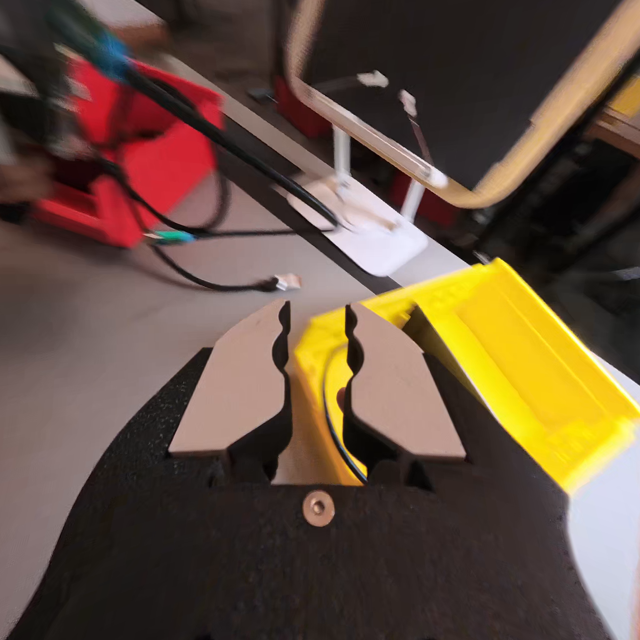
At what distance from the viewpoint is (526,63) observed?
0.820 ft

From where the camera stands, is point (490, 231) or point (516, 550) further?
point (490, 231)

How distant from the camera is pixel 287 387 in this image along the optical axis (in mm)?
80

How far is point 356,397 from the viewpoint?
0.252 ft

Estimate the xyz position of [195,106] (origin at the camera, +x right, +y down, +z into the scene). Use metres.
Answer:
(-0.205, -0.350, 0.440)

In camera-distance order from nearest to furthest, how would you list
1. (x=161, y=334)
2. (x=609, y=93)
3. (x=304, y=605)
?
(x=304, y=605)
(x=161, y=334)
(x=609, y=93)

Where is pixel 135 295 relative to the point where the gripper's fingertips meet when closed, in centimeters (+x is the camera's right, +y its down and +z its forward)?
(-23.8, -2.3, 20.3)

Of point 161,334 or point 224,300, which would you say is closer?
point 161,334

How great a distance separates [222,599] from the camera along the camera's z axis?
0.129 feet

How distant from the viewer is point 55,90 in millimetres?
152

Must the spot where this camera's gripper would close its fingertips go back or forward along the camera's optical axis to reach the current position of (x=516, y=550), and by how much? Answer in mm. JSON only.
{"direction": "back", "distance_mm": 96}

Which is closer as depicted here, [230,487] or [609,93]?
[230,487]

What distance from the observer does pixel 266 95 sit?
214.5cm

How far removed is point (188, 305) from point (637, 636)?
23.04 inches

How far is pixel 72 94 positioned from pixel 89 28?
62 mm

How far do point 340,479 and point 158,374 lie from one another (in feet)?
0.755

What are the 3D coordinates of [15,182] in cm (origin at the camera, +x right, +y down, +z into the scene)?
(-23.0, -10.4, 20.2)

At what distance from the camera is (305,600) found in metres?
0.039

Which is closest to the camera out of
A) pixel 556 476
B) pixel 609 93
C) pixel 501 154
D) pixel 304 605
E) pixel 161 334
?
pixel 304 605

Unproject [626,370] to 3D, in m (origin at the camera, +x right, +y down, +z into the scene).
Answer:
(1.574, 0.258, 1.381)

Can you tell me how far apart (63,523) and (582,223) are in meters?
2.356

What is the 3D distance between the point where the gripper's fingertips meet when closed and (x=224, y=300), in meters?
0.258

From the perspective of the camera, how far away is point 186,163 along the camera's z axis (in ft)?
1.364

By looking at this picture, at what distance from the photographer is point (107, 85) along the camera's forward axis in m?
0.448

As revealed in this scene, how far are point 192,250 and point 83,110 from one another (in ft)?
1.001

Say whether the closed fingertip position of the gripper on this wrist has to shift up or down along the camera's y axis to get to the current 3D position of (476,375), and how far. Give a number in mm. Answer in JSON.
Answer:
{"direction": "down", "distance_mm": 85}

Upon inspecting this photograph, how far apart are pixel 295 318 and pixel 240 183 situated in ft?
0.973
